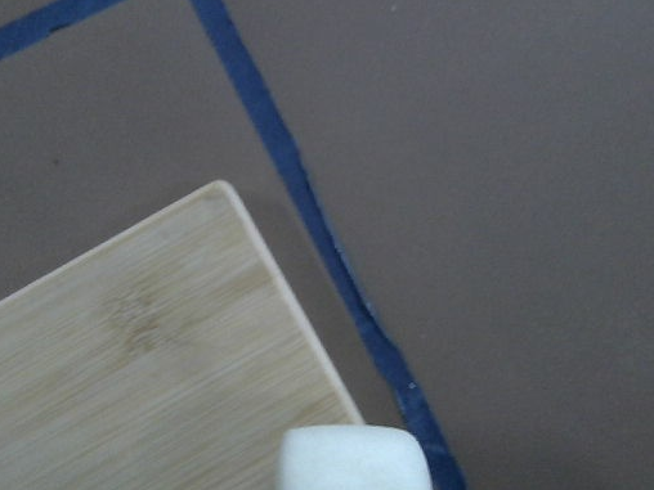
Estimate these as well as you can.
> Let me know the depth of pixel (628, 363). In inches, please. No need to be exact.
About 8 inches from the camera.
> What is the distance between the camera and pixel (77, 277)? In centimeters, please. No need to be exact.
The depth is 17 centimeters.
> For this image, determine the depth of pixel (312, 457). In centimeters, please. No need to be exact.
Estimated at 13 centimeters.
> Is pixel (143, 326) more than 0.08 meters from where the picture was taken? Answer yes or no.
Yes.
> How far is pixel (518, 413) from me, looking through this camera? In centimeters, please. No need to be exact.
It's 19 centimeters away.
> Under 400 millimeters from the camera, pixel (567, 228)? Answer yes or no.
Yes.
